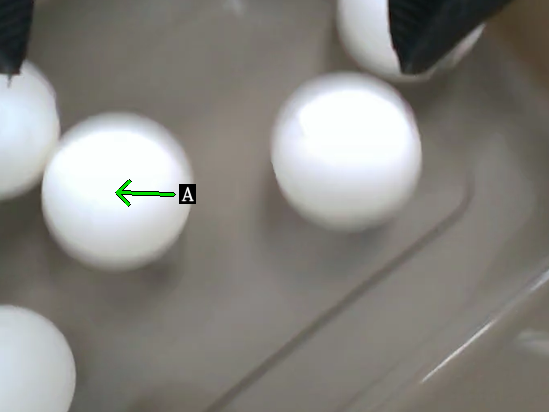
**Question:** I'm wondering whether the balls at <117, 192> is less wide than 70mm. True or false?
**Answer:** true

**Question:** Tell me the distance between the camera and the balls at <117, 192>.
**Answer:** 188mm

